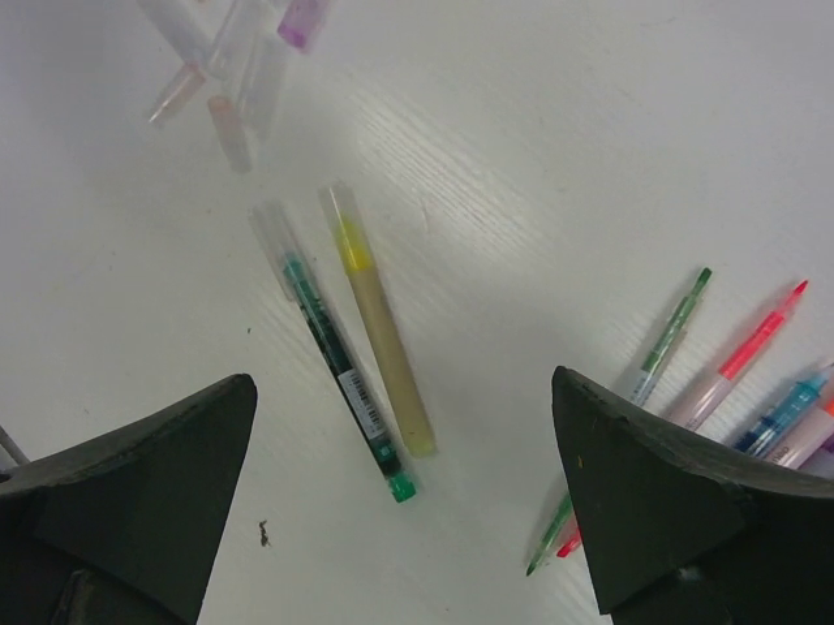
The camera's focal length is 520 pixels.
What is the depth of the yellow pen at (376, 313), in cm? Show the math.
True size ≈ 12.2 cm
Edges: (332, 183), (425, 454)
Size in the image = sqrt((425 - 332)^2 + (454 - 183)^2) = 287 px
Distance = focal length * true size / size in the image = 520 * 12.2 / 287 = 22.1 cm
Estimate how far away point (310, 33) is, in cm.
22.7
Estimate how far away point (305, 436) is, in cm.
22.7
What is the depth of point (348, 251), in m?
0.216
